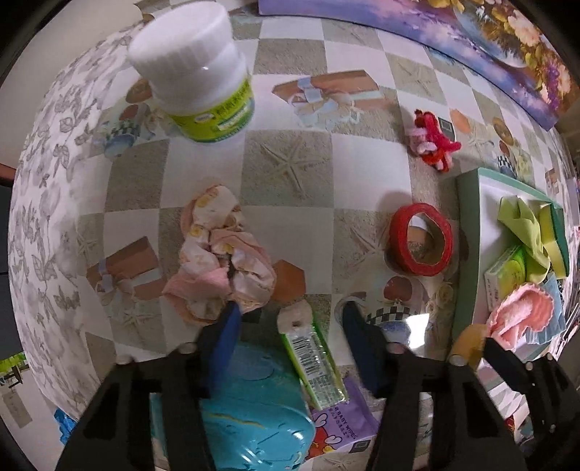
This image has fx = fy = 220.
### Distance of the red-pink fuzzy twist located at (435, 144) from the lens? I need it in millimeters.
136

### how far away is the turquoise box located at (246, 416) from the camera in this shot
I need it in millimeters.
72

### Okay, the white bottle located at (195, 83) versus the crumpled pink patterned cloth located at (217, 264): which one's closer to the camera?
white bottle

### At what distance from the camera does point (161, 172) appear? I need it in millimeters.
151

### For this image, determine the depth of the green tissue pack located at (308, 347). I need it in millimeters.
109

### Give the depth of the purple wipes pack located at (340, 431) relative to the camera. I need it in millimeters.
126

